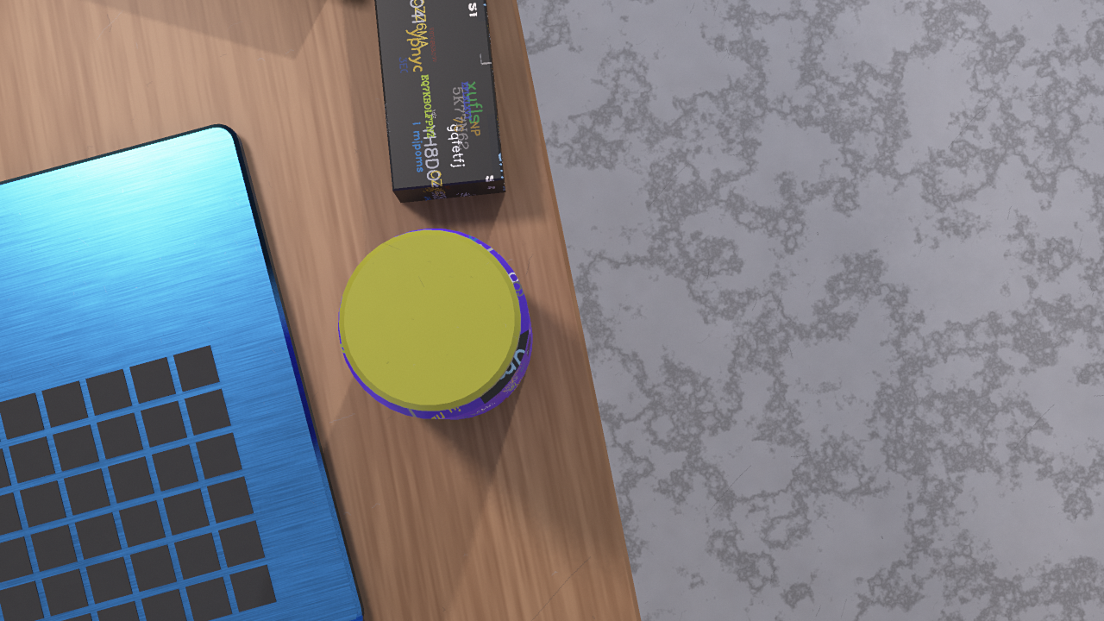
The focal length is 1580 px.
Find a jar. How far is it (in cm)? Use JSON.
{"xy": [435, 325], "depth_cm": 54.3}
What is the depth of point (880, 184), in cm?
150.8
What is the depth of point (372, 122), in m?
0.69
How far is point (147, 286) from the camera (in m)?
0.67
